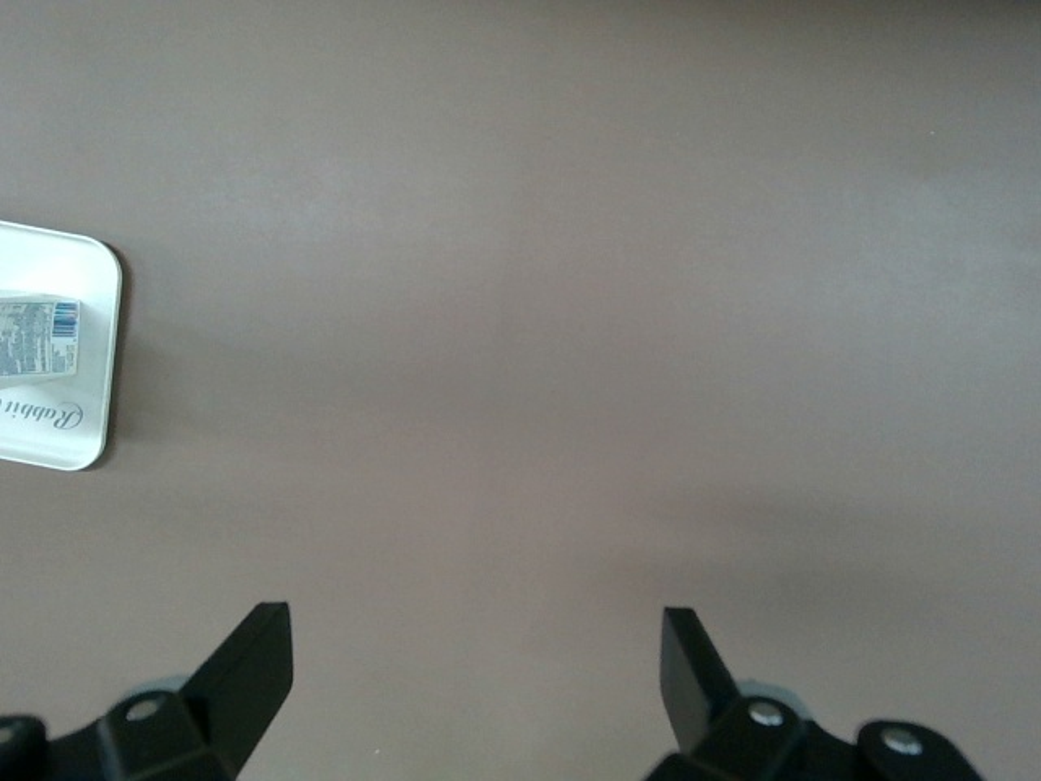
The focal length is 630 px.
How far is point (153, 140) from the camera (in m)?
0.565
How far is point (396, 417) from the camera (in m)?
0.591
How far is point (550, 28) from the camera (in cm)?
54.4
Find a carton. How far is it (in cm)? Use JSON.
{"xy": [38, 335], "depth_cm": 54.7}
